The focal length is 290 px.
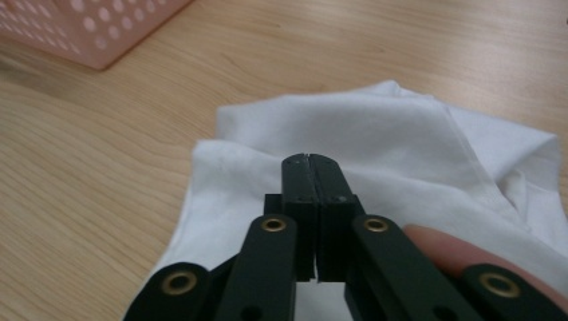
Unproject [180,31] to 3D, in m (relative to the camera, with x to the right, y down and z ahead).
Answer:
(-0.100, -0.124, 0.280)

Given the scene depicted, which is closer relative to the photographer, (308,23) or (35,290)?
(35,290)

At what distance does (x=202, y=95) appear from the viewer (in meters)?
0.223

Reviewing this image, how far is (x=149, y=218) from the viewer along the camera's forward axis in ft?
0.546

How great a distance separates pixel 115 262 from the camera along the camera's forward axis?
153 mm

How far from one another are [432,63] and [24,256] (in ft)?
0.966

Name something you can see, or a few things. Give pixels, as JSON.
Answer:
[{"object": "cloth", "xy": [374, 126]}]

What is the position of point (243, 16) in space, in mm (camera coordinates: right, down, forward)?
(-40, -142, 286)

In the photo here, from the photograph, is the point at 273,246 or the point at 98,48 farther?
the point at 98,48

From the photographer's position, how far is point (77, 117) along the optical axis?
0.221 m

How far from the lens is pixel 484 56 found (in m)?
0.223

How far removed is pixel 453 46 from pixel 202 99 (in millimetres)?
204

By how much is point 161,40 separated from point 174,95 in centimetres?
8.3

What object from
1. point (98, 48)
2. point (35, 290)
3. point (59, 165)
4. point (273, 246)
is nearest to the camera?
point (273, 246)

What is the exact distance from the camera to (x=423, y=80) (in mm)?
213

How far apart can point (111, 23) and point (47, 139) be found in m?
0.108

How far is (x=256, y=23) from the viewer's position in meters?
0.277

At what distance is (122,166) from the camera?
0.622ft
